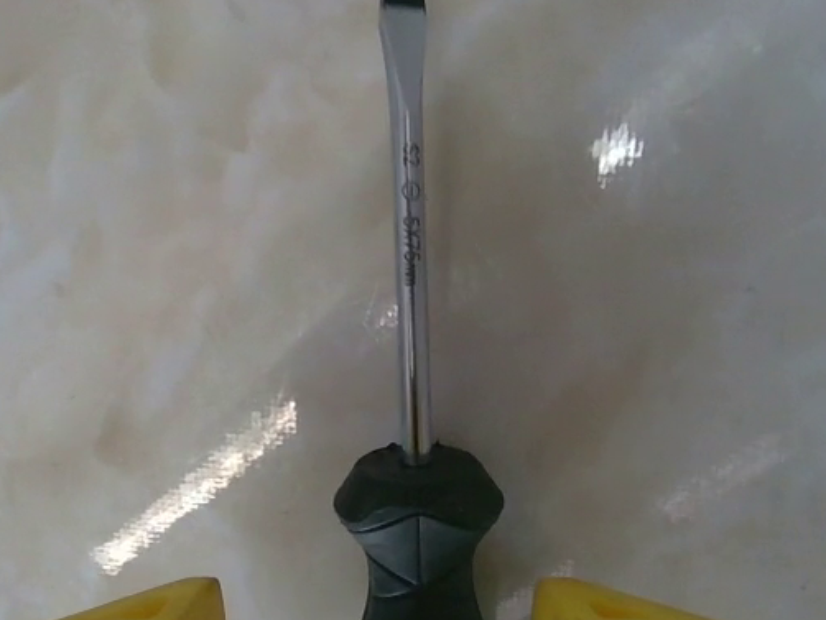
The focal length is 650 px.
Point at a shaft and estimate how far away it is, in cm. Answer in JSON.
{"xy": [400, 20], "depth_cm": 10.0}
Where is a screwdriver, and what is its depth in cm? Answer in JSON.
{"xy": [418, 502], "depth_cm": 9.7}
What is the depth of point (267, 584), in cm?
13.2
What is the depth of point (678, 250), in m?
0.105
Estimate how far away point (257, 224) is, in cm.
11.7
